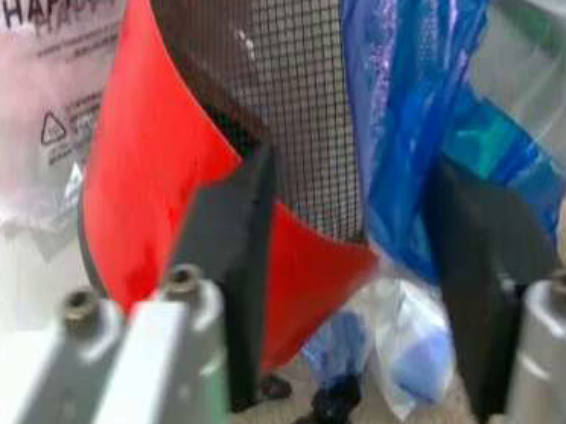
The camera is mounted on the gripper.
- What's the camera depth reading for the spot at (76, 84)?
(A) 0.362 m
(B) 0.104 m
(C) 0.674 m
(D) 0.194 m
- A
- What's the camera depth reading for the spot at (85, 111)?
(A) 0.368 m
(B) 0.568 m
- A
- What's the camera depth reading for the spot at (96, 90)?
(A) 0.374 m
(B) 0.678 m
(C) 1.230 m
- A
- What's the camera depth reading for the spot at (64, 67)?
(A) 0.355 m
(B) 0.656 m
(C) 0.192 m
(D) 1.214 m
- A
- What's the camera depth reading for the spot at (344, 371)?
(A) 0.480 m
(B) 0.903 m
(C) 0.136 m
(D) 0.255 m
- A
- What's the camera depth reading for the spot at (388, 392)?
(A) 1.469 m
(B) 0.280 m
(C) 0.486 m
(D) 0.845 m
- C
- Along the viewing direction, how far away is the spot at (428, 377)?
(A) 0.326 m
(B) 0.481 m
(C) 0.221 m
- B
